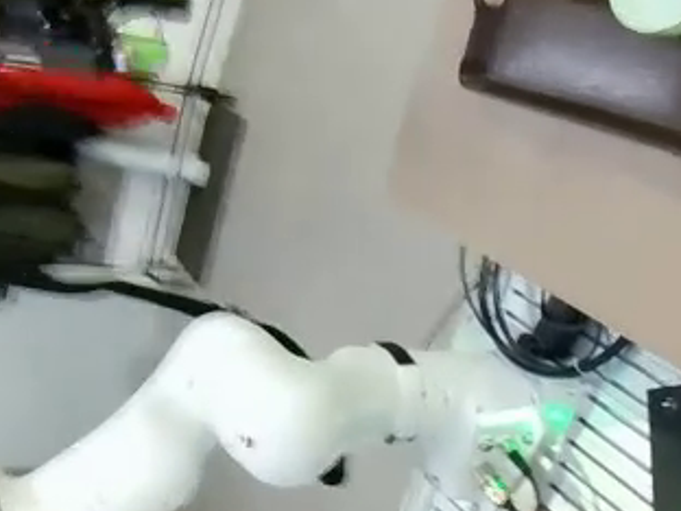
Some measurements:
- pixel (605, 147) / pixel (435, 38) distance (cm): 33.5
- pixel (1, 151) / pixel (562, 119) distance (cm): 379.7
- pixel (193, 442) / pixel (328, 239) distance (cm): 233.6
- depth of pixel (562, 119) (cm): 71.4
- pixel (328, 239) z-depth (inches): 121.1
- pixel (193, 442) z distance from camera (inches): 29.7
